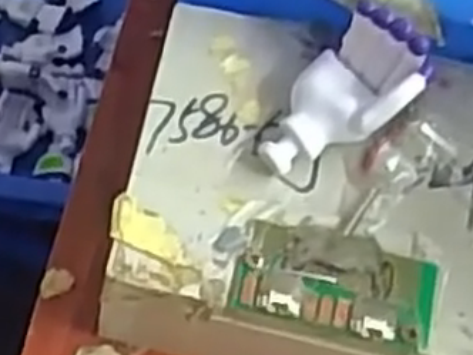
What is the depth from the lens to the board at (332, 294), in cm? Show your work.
Edges: (235, 259), (432, 308)
Actual span across the view ≈ 5.3 cm
Span in pixels = sqrt((432 - 235)^2 + (308 - 259)^2) = 203 px
Focal length ≈ 1020 px
Depth = focal length * actual span / span in pixels = 1020 * 5.3 / 203 = 26.6 cm
